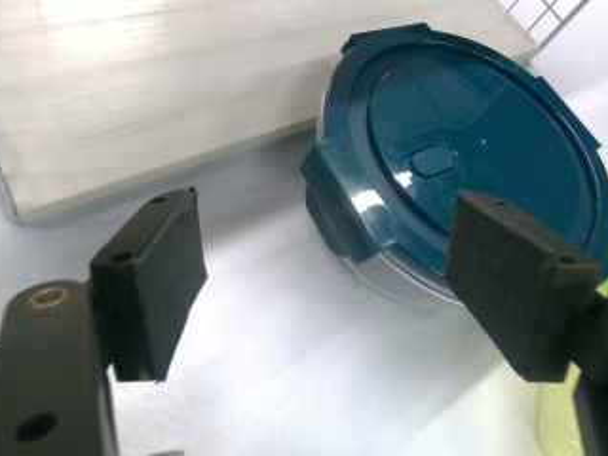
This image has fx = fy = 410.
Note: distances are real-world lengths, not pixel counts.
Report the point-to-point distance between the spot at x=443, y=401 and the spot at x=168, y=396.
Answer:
approximately 13.0 cm
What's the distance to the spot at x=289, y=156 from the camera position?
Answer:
approximately 24.2 cm
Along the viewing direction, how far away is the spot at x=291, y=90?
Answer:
approximately 24.5 cm
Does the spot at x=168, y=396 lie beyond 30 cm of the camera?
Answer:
no
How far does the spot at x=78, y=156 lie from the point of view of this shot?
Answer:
approximately 18.9 cm
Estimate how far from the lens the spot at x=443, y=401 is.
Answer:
approximately 20.2 cm
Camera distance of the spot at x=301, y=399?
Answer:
approximately 18.4 cm
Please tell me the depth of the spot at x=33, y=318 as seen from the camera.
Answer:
approximately 6.7 cm
